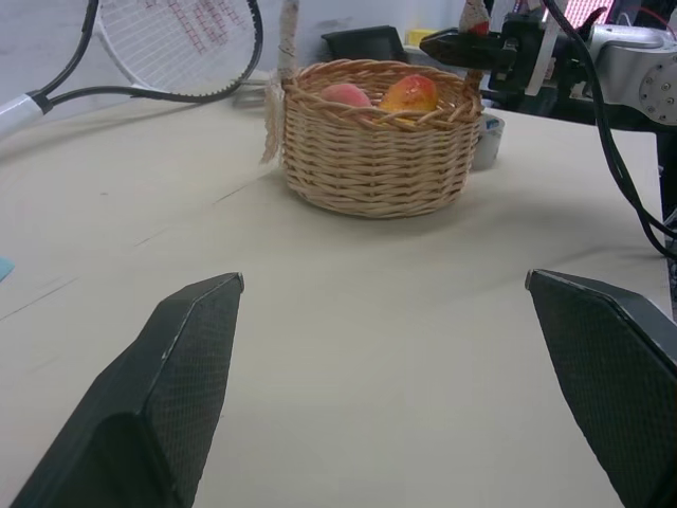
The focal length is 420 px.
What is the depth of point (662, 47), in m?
0.330
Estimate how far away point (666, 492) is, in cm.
5.9
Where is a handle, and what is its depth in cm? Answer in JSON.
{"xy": [19, 111], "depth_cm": 51.4}
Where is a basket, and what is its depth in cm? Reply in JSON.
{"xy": [372, 163], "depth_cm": 36.2}
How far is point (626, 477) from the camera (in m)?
0.068
